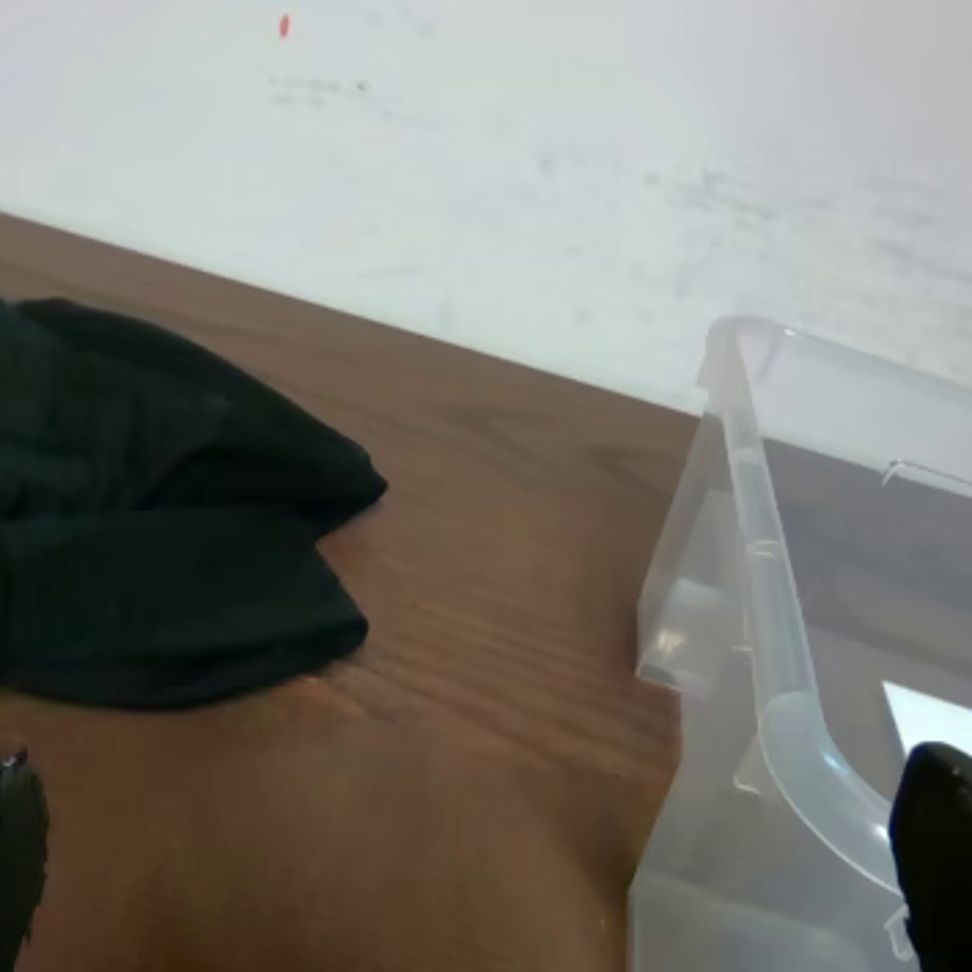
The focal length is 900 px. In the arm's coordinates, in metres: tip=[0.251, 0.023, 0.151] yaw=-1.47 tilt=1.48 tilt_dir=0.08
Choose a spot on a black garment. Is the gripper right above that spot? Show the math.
Black garment: at (20, 506)
Going straight down, the gripper lands: below the image
Gap right in the image ≈ -0.113 m
Gap up in the image ≈ 0.174 m
Image right, in the arm's axes = (cos(yaw), sin(yaw)) = (cos(-1.47), sin(-1.47)) = (0.101, -0.995)
Image up, in the arm's axes = (-sin(yaw), cos(yaw)) = (0.995, 0.101)
Move = gap right * image right + gap up * image up = -0.113 * (0.101, -0.995) + 0.174 * (0.995, 0.101) = (0.162, 0.130) m
New position = tip + move = (0.251, 0.023) + (0.162, 0.130) = (0.413, 0.153) m
Length of the move = sqrt(0.162^2 + 0.130^2) = 0.208 m
Lined up (within 0.02 m)? 0.208 >= 0.02, so no
